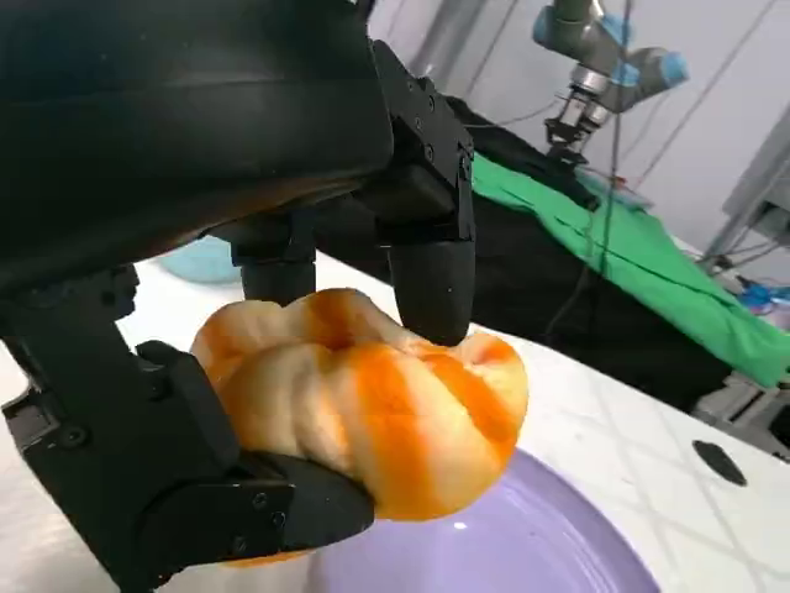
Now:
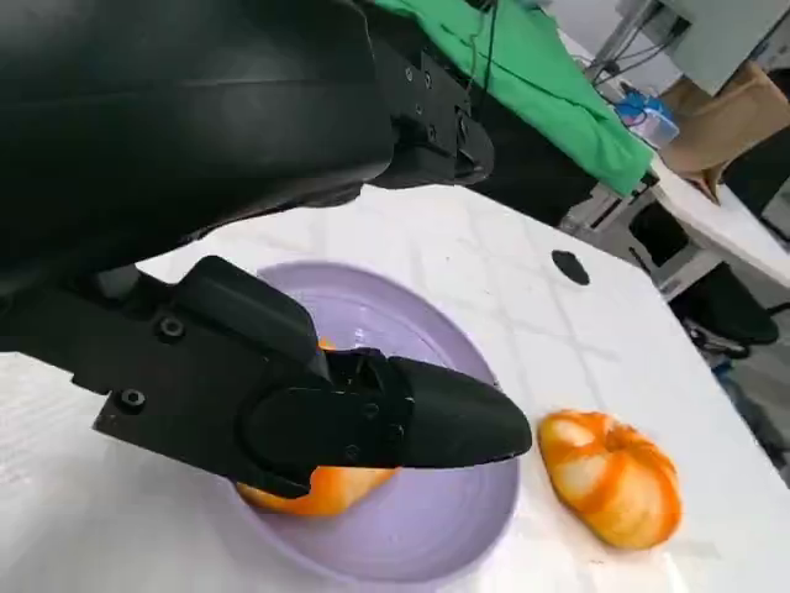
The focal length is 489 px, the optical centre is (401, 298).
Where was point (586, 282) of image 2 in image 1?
[742, 482]
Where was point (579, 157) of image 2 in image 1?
[709, 343]
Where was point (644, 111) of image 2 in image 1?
[772, 301]
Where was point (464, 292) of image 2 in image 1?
[601, 477]
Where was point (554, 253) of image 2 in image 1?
[697, 444]
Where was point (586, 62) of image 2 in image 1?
[696, 256]
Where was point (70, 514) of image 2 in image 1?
out of view
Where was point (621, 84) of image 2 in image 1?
[737, 277]
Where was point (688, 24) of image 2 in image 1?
out of view
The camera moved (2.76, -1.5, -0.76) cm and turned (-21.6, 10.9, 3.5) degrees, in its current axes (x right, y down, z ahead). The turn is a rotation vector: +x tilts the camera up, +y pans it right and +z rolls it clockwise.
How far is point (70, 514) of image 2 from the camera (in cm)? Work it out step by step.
Same point in image 1: out of view, so can't triangulate
Estimated depth ≈ 19.1 cm
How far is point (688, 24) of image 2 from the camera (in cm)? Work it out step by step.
Same point in image 1: out of view, so can't triangulate
Estimated depth ≈ 107.0 cm
